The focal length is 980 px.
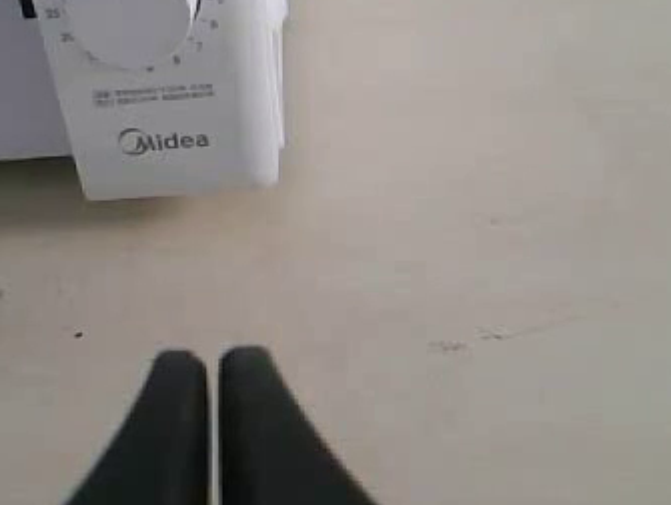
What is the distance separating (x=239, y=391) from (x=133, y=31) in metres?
0.250

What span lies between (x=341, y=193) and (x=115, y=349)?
0.123 metres

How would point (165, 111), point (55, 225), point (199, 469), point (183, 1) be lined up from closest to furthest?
1. point (199, 469)
2. point (183, 1)
3. point (165, 111)
4. point (55, 225)

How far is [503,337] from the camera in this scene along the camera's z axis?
366mm

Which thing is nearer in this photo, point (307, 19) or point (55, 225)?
point (55, 225)

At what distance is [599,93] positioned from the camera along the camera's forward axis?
1.567 ft

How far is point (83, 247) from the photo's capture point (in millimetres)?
411

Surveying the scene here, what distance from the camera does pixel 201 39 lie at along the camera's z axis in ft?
1.147

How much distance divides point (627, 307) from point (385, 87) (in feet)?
0.571

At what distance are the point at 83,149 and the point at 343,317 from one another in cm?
12.2

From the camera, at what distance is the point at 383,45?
20.57 inches

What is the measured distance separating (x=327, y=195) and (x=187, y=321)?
91mm

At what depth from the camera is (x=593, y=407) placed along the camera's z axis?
13.42 inches

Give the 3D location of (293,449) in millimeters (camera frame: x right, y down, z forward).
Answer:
(-4, 18, 93)

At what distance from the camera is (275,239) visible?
0.410 meters

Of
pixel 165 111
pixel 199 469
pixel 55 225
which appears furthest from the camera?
pixel 55 225

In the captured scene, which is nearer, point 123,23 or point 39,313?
point 123,23

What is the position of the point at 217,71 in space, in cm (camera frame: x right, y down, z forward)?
(-4.3, -6.7, 35.9)

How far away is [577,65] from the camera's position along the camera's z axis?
0.496m

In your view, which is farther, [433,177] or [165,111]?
[433,177]

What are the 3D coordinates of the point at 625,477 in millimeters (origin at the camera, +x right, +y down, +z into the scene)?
(86, 67, 321)

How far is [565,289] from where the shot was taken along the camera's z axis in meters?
0.382
